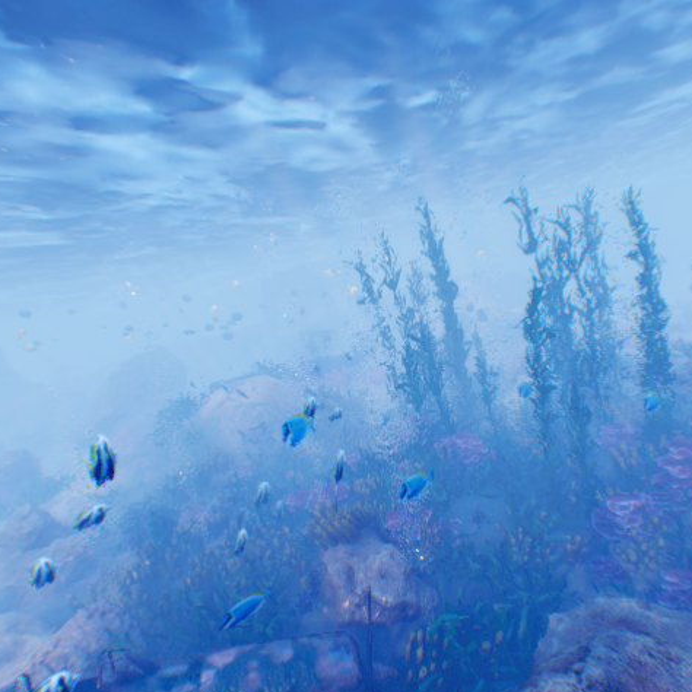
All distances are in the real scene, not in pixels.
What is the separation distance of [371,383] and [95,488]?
1563 cm

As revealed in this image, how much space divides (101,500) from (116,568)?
6.55 metres

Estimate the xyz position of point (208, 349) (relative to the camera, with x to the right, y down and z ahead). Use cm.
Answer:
(-1405, 60, 5019)

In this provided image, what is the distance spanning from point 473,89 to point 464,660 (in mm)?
17596

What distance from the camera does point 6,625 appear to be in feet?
35.4

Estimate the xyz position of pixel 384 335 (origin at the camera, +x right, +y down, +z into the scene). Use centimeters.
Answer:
(150, -34, 1710)

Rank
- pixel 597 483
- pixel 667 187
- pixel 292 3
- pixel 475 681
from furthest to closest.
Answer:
pixel 667 187 → pixel 597 483 → pixel 292 3 → pixel 475 681

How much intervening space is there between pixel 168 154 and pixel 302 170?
264 inches

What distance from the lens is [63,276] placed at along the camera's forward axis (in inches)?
1520

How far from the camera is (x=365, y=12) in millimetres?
11462

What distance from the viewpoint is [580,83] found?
18.4 m

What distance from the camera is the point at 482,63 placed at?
595 inches

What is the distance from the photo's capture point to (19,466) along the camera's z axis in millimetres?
23067

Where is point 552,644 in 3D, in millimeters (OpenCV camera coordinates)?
(3267, 4714, 6809)

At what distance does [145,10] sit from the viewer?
33.6 feet

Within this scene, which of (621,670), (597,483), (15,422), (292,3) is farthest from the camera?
(15,422)

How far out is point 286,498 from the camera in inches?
574

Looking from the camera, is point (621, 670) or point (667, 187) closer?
point (621, 670)

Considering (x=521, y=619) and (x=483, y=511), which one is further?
(x=483, y=511)

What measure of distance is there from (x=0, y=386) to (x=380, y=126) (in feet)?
128

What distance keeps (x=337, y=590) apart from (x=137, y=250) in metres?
30.7

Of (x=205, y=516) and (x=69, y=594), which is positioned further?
(x=205, y=516)

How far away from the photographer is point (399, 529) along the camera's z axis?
1051cm
